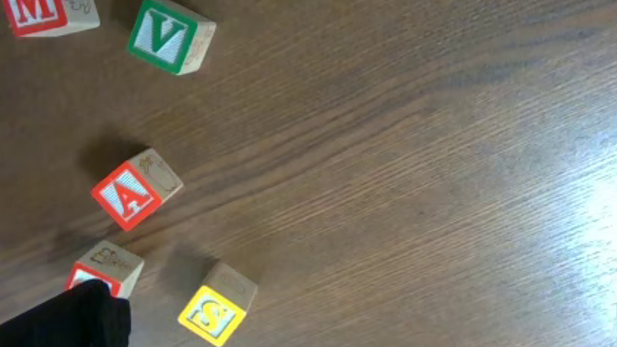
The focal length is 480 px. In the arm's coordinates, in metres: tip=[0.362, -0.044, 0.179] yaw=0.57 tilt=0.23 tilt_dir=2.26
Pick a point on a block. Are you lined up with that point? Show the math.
Block: pixel (171, 34)
Where the gripper would land: (359, 130)
Offset right in the image: about -0.094 m
Offset up in the image: about 0.055 m
Image right, in the arm's axes = (cos(yaw), sin(yaw)) = (cos(0.57), sin(0.57)) = (0.842, 0.540)
Image up, in the arm's axes = (-sin(yaw), cos(yaw)) = (-0.540, 0.842)
Move = offset right * image right + offset up * image up = -0.094 * (0.842, 0.540) + 0.055 * (-0.540, 0.842) = (-0.109, -0.004) m
Target = tip + move = (0.362, -0.044) + (-0.109, -0.004) = (0.253, -0.048) m
Length of the move = sqrt((-0.109)^2 + (-0.004)^2) = 0.109 m
Lined up (within 0.02 m)? 0.109 >= 0.02, so no
